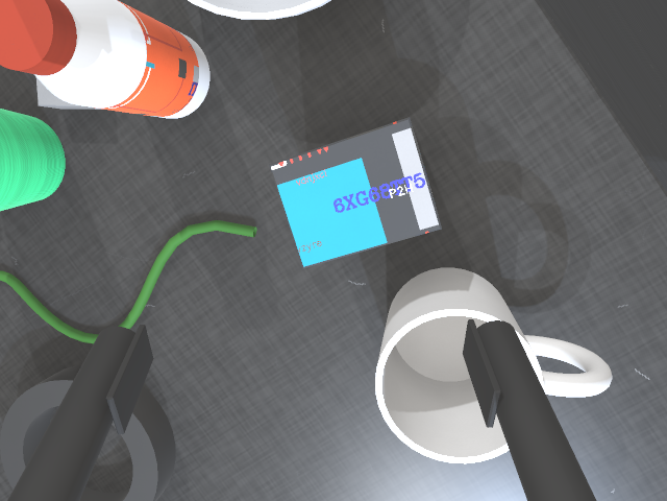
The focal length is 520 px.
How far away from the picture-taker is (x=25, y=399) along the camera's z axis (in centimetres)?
32.7

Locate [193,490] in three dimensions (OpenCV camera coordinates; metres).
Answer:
(-0.093, 0.158, 0.346)

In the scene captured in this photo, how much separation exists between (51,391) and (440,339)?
239mm

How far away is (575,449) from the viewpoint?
299mm

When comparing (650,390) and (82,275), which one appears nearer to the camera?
(650,390)

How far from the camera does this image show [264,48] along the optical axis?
28.9 cm

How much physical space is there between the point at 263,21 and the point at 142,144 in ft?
0.329

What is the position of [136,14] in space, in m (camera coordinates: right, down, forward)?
(-0.087, -0.104, 0.230)

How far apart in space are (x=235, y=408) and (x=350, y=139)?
0.200 metres

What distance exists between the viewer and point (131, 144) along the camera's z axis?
1.021ft

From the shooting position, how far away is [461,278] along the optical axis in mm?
269

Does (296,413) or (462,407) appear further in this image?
(296,413)

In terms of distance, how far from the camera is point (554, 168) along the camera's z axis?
275 millimetres

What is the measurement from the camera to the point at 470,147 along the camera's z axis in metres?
0.280

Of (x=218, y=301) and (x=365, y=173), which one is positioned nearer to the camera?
(x=365, y=173)

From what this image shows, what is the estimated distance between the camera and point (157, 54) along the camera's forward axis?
9.35 inches

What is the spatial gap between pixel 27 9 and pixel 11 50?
0.015m
